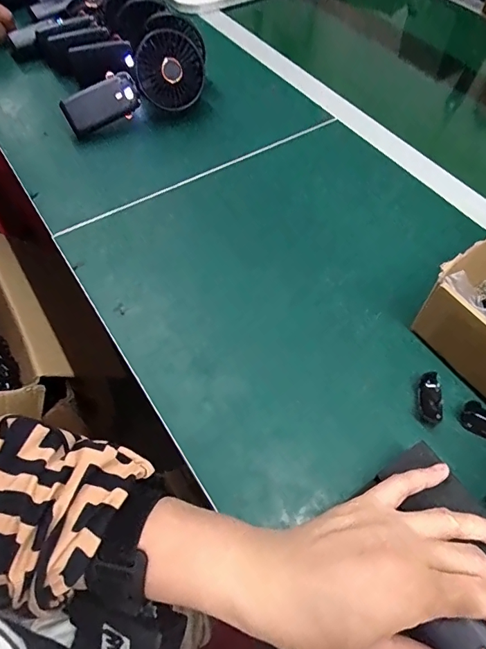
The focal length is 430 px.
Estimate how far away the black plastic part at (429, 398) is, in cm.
36.5
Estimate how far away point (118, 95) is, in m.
0.581
